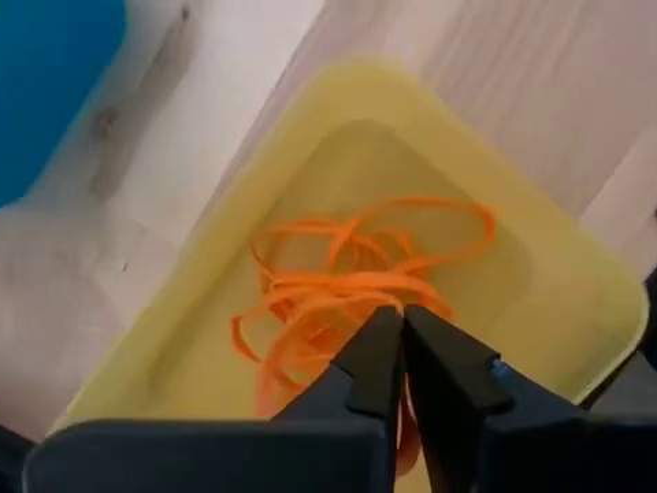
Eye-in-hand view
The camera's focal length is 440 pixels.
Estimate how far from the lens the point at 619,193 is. Estimated at 190 mm.
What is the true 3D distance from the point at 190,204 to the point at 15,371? Best guess: 123 mm.
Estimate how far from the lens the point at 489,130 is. Somewhere near 187 mm.
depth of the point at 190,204 I'd say 201 mm.
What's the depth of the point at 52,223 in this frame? 206 mm.
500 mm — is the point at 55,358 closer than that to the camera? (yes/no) yes
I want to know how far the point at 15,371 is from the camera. 223 mm, roughly.
